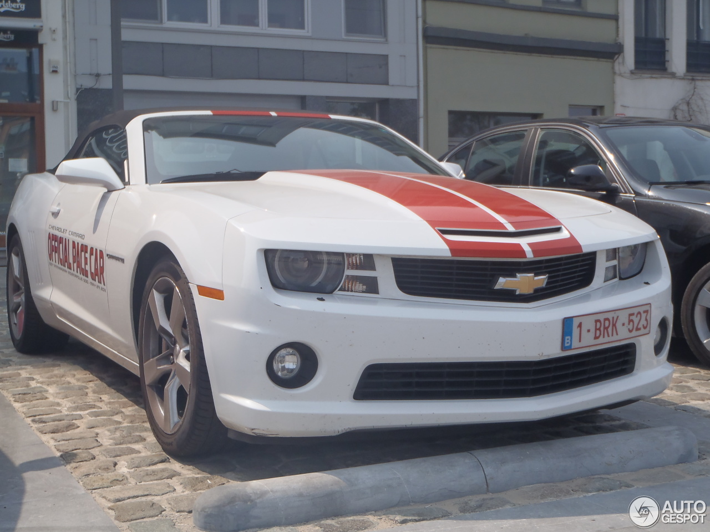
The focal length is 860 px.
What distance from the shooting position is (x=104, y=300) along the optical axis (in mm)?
3928

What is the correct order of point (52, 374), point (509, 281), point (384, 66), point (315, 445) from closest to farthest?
1. point (509, 281)
2. point (315, 445)
3. point (52, 374)
4. point (384, 66)

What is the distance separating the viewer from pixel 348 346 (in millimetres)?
2793

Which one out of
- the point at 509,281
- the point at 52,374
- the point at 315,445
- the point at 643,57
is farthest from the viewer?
the point at 643,57

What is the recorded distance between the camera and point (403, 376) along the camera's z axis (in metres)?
2.91

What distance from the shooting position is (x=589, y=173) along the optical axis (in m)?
5.15

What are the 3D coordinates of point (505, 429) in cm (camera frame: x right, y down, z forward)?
(60, 65, 340)

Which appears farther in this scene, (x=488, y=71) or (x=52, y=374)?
(x=488, y=71)

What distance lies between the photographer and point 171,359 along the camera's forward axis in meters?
3.31

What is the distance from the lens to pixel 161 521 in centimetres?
271

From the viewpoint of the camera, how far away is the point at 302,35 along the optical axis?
1523 centimetres

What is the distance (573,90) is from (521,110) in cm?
145

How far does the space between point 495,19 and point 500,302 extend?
48.8 feet

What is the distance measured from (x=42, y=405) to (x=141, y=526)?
5.76 ft

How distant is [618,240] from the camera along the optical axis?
10.9ft

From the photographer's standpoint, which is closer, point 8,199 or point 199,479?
point 199,479

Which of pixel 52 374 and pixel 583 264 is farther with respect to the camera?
pixel 52 374

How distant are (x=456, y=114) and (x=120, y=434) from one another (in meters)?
14.0

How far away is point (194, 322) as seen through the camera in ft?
9.89

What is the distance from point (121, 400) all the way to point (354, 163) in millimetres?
1663

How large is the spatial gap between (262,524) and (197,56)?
41.8 feet

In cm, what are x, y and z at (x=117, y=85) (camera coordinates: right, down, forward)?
(-280, -213, 1008)

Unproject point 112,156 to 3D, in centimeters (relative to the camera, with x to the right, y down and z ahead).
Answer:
(-126, -57, 445)
